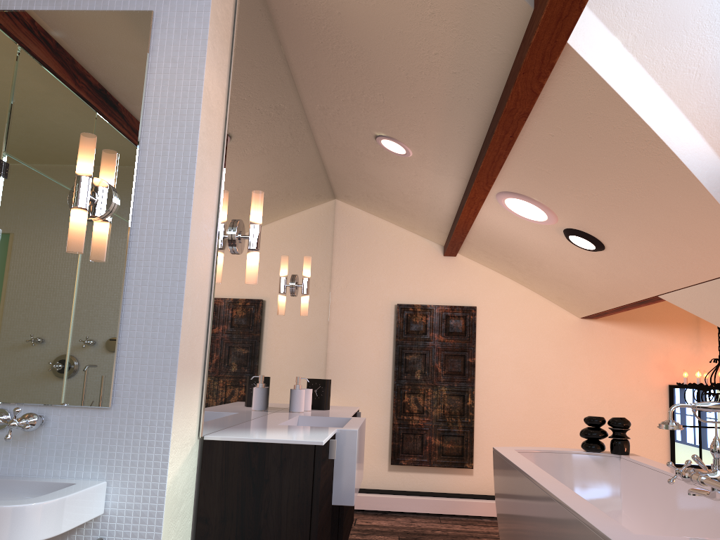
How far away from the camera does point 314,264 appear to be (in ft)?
13.7

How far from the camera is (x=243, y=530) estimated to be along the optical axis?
1.87 meters

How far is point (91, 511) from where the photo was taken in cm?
157

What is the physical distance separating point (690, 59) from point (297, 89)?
6.17 feet

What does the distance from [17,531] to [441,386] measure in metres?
3.91

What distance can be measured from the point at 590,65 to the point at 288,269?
1.76 meters

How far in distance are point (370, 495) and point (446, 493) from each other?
625 mm

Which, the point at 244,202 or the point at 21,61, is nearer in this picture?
the point at 21,61

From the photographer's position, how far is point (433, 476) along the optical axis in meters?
4.97

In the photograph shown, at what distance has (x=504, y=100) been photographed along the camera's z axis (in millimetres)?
2290

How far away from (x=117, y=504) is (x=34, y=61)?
4.27ft

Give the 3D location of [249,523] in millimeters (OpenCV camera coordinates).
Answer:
(-332, 686, 1869)

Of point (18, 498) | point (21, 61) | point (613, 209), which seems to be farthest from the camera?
point (613, 209)

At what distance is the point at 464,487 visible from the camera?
4.95 metres

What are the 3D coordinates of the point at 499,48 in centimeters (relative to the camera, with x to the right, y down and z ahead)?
(47, -83, 210)

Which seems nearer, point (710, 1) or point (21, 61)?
point (21, 61)

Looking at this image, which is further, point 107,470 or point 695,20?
point 695,20

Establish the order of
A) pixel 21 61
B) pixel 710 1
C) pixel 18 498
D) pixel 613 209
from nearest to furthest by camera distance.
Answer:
pixel 18 498 < pixel 21 61 < pixel 710 1 < pixel 613 209

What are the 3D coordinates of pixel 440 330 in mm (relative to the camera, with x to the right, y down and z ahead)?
(651, 290, 5036)

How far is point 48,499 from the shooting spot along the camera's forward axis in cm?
141

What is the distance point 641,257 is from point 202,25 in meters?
2.40

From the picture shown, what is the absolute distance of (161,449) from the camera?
166 cm

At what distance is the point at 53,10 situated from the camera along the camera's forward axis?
187cm
